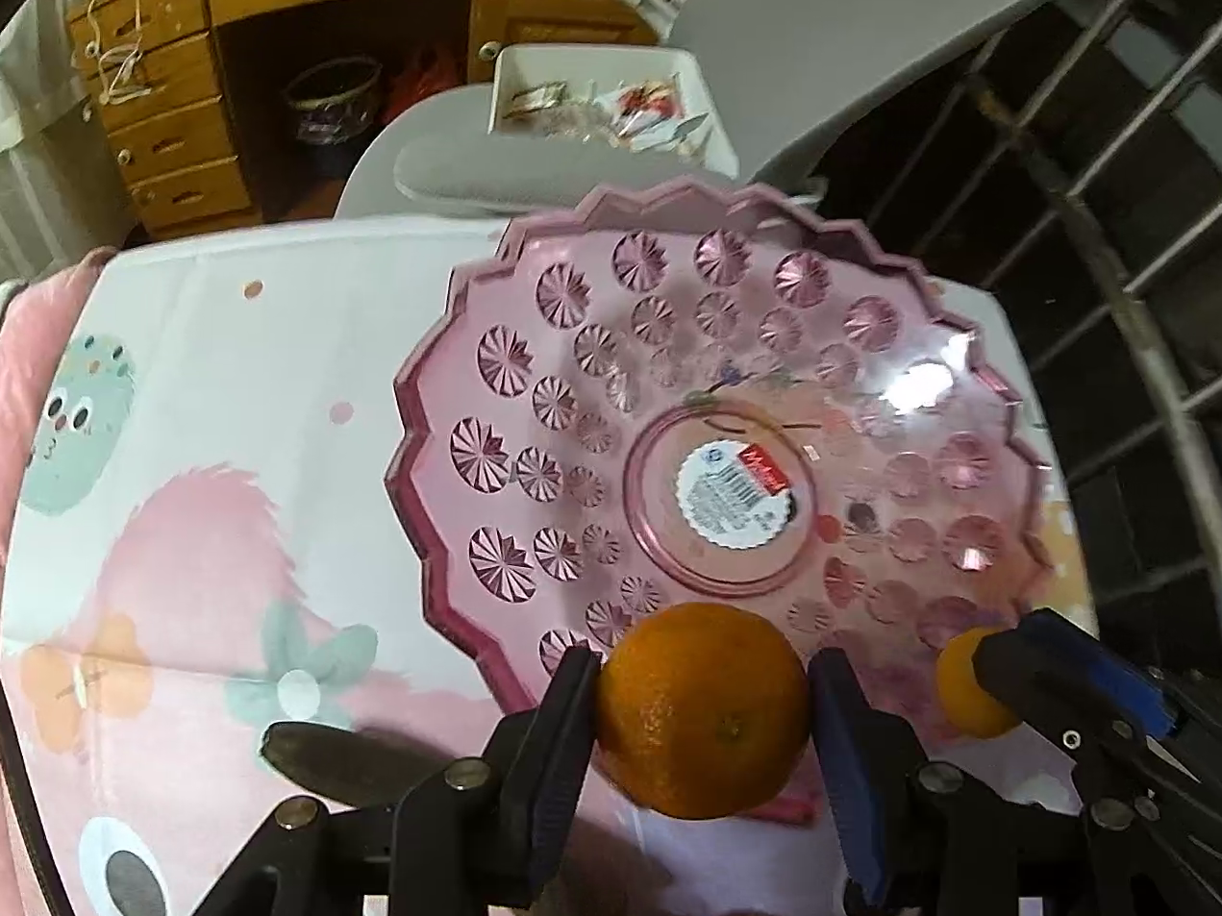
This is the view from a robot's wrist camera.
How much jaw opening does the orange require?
4.1 centimetres.
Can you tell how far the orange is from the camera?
9.9 centimetres.
